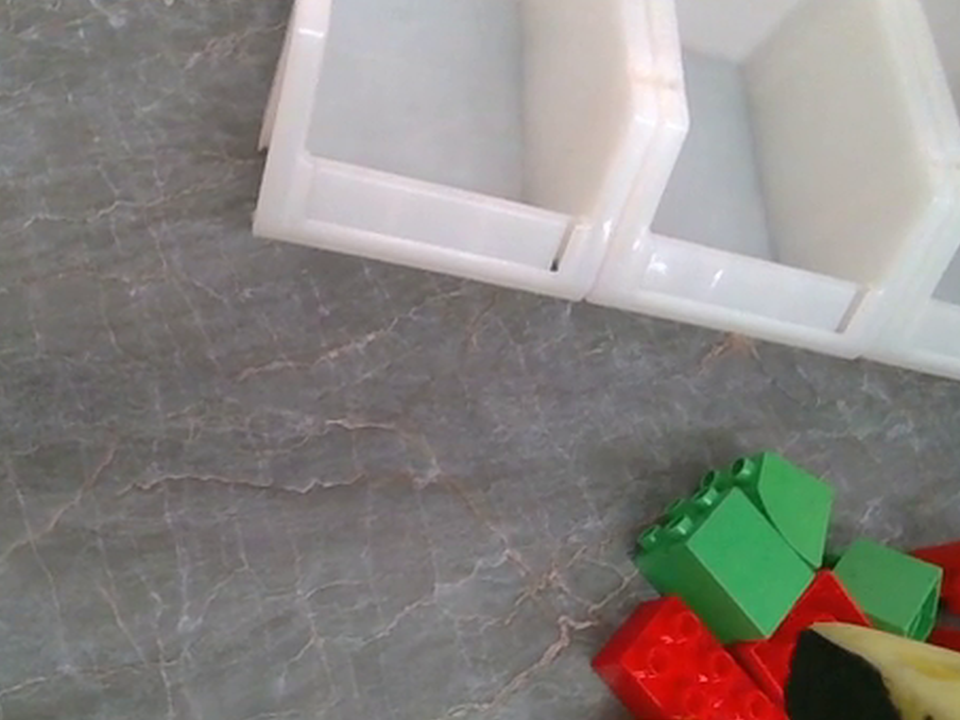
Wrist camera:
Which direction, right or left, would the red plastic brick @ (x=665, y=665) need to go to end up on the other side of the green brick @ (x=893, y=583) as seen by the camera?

right

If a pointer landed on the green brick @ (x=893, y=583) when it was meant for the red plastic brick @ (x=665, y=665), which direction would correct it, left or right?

left

